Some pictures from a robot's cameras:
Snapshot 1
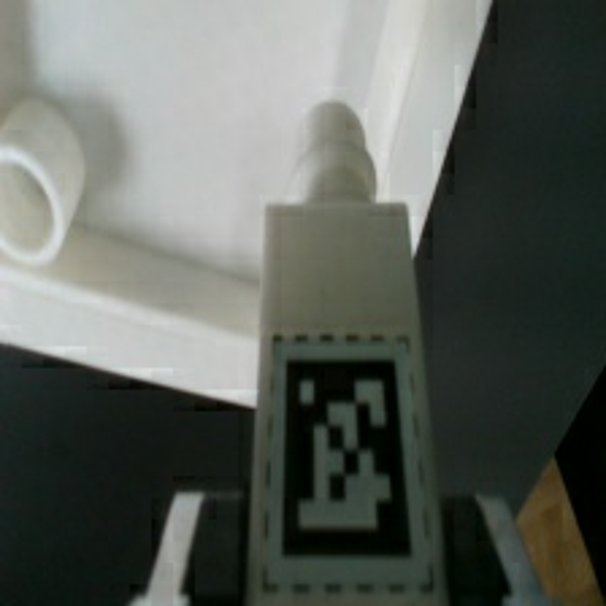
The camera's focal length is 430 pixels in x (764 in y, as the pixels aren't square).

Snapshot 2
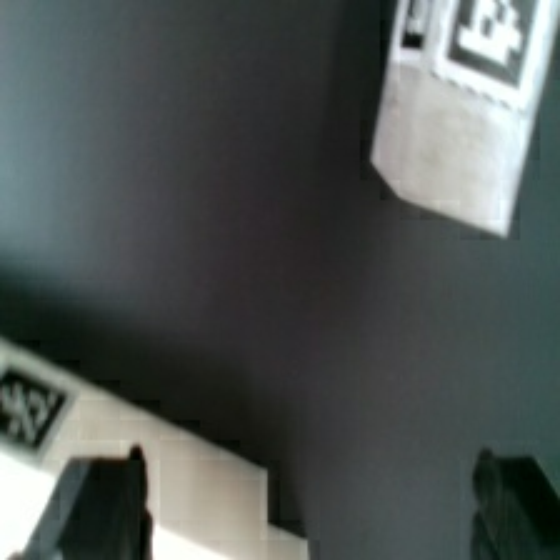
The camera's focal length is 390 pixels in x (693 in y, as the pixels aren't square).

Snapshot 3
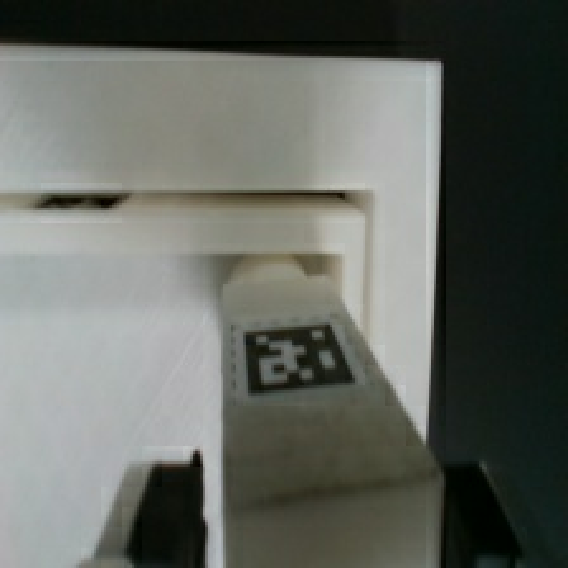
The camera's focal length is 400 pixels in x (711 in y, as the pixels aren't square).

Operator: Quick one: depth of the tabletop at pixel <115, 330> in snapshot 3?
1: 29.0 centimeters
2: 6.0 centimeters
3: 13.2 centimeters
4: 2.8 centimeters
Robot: 3
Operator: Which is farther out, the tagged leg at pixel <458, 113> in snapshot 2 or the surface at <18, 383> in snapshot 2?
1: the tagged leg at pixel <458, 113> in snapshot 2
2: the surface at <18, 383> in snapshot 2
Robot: 2
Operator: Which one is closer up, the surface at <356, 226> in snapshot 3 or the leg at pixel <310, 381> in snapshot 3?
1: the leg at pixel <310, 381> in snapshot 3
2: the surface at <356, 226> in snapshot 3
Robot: 1
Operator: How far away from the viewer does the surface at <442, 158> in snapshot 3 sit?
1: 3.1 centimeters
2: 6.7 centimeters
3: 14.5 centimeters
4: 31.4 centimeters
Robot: 3
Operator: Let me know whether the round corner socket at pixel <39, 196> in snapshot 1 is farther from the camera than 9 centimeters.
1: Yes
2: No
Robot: 1
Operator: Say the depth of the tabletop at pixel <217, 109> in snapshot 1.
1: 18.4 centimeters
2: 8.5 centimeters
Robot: 1
